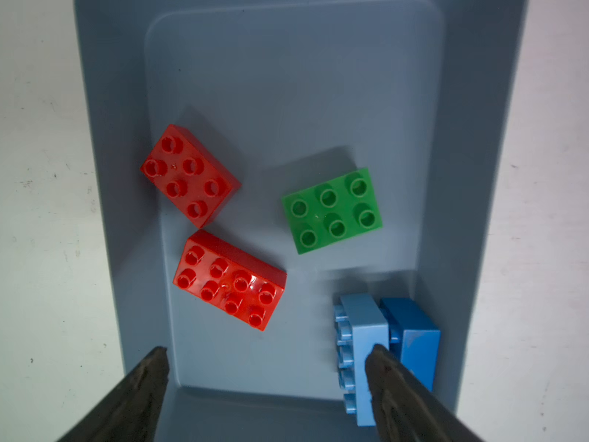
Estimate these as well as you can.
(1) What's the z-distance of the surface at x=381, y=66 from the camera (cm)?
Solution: roughly 14.1 cm
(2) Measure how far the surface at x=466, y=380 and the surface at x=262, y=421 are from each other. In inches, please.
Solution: roughly 5.7 in
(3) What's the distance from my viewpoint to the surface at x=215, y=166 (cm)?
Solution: roughly 13.5 cm
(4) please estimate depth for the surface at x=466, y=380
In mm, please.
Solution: roughly 186 mm
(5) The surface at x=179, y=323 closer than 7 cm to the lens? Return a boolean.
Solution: false
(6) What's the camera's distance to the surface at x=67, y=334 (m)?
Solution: roughly 0.179 m
